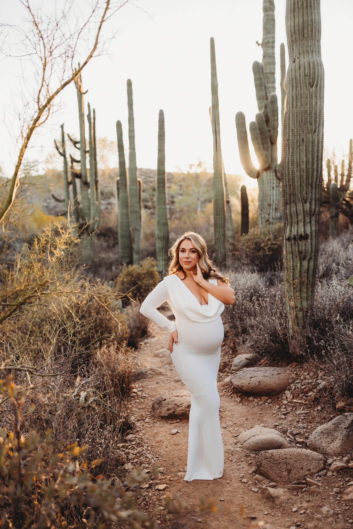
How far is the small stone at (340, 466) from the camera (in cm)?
260.5
